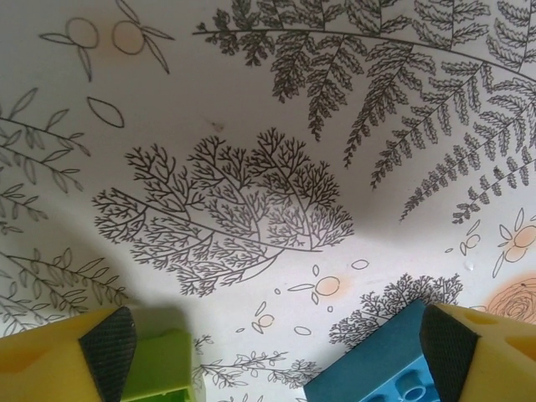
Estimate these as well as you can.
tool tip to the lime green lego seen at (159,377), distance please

3.7 centimeters

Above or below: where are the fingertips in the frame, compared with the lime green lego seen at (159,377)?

above

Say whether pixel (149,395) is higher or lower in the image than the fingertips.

lower

